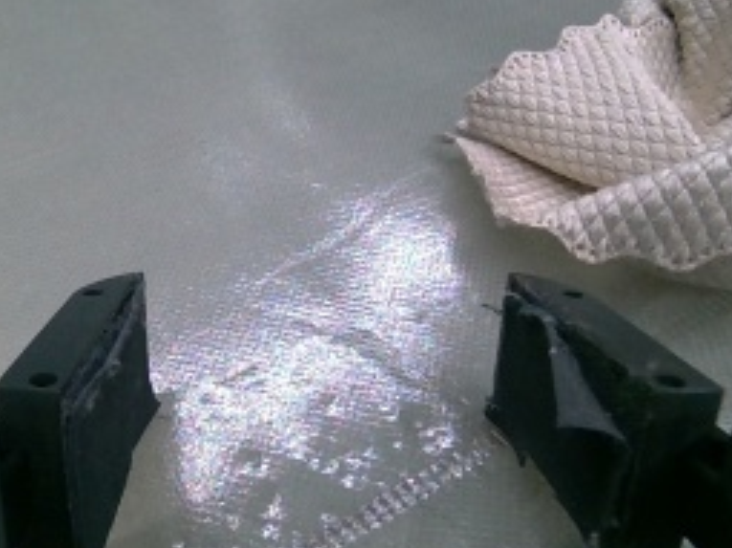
[request] Which sits closer to the camera, the point at column 345, row 492 or the sheet at column 96, row 133, in this frame?
[reply] The point at column 345, row 492.
[request] Let me know the depth of the point at column 44, row 251. Give it in mm. No need to be exact.
[reply] 127 millimetres.
[request] depth of the point at column 314, row 185
Give it in mm. No need to be exact.
[reply] 155 millimetres.
